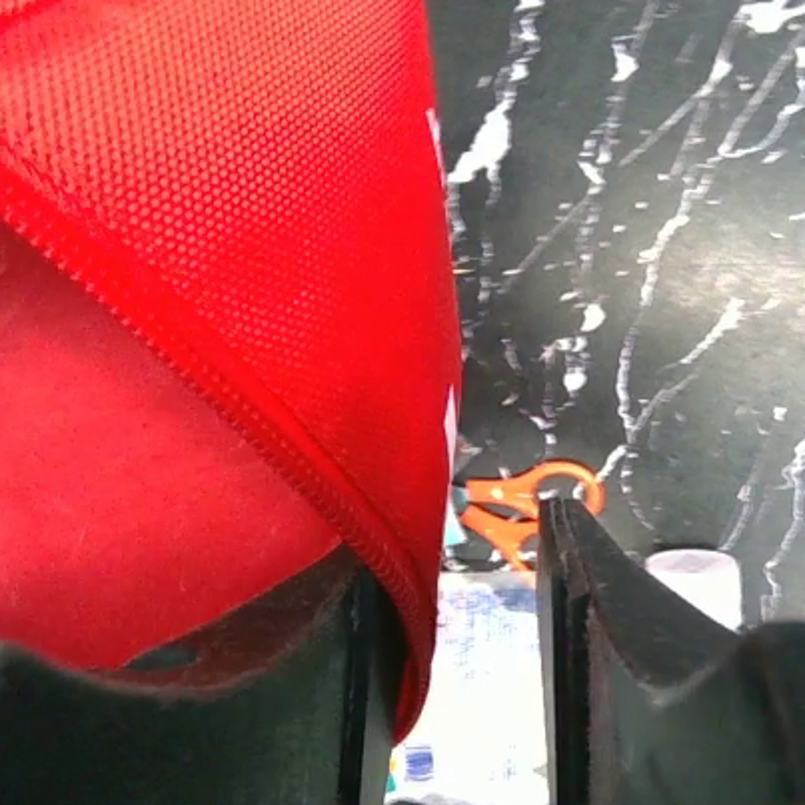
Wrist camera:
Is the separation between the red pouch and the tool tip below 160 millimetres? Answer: Yes
